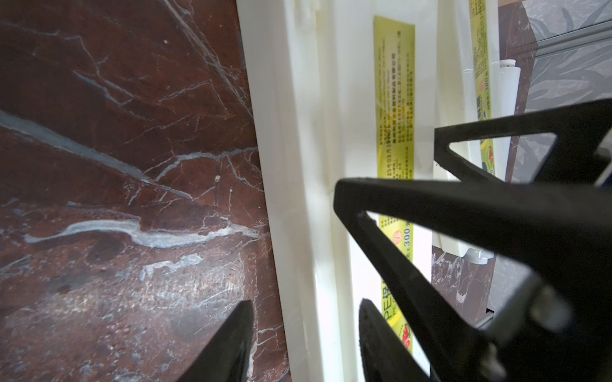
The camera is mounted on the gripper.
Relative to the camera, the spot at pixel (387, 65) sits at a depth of 0.103 metres.
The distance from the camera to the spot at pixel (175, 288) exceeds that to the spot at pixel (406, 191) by 0.088 metres.
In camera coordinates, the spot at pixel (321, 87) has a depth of 0.094 metres.
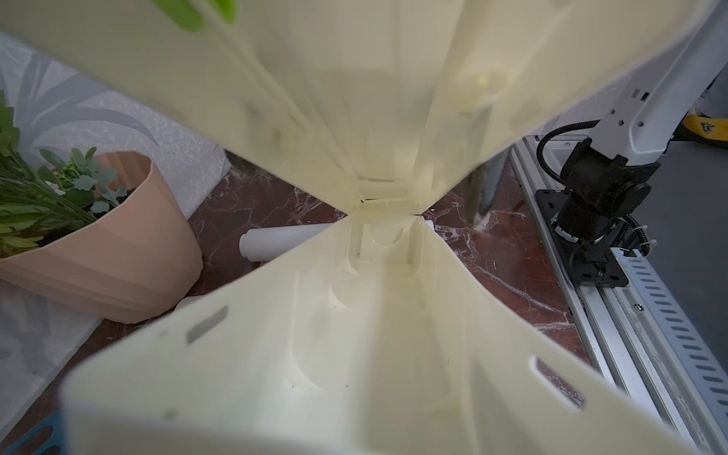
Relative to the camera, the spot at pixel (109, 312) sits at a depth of 0.357 metres.
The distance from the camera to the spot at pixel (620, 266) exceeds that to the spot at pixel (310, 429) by 0.322 metres.
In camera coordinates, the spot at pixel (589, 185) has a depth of 0.347 metres.
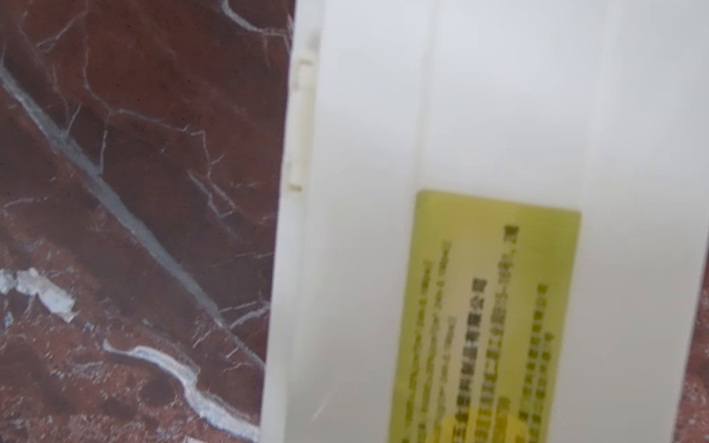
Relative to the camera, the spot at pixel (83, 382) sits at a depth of 0.240 metres.
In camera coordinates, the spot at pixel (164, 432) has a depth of 0.226 metres.
